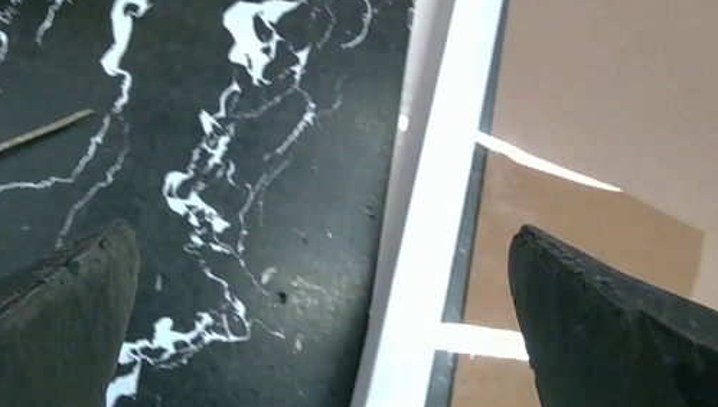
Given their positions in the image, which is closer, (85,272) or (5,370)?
(5,370)

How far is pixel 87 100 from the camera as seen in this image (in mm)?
245

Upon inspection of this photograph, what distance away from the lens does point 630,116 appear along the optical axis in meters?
0.291

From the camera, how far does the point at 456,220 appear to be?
0.264 metres

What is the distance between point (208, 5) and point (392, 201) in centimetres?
11.7

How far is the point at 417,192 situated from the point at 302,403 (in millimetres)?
92

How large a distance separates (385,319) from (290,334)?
0.037 meters

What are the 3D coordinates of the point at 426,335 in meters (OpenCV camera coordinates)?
(0.026, 0.051, 0.249)

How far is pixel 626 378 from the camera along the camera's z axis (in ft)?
0.315

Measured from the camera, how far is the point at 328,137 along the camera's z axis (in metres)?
0.261

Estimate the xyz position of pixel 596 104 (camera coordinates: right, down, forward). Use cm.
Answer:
(10.9, -4.6, 28.9)

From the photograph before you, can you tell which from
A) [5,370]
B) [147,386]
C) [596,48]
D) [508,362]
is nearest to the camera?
[5,370]

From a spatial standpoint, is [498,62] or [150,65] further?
[498,62]

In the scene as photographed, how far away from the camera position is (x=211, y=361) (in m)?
0.232

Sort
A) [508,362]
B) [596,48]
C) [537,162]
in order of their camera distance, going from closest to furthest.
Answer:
[508,362] < [537,162] < [596,48]

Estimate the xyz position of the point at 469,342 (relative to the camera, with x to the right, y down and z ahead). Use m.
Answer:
(0.043, 0.055, 0.253)

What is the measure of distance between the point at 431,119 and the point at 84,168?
0.463 feet

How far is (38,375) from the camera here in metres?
0.099

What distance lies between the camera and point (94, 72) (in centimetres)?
24.8

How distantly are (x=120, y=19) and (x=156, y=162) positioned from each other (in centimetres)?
6.6

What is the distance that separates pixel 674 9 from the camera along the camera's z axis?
0.311 metres

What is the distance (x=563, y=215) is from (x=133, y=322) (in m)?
0.181

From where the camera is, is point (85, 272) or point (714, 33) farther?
point (714, 33)
